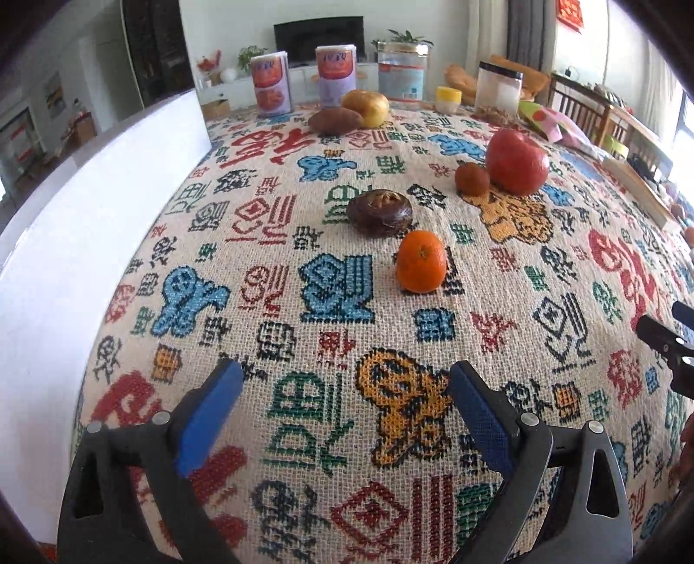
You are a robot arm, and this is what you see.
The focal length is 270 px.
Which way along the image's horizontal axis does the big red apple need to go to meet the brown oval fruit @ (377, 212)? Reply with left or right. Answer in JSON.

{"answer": "left"}

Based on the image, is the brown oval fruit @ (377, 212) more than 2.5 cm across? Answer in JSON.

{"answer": true}

